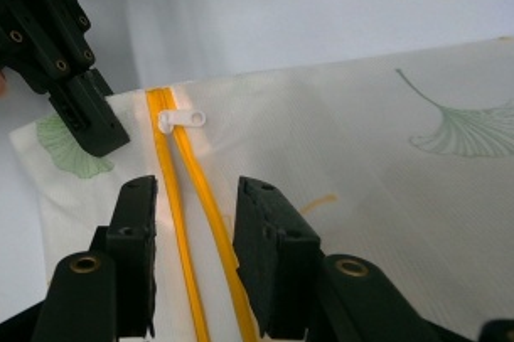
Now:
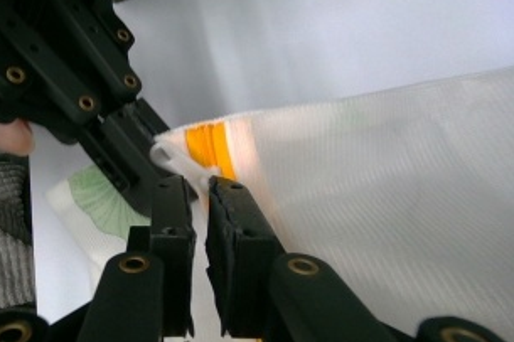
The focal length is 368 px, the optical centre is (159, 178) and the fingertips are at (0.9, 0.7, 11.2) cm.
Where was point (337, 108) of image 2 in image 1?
[246, 80]
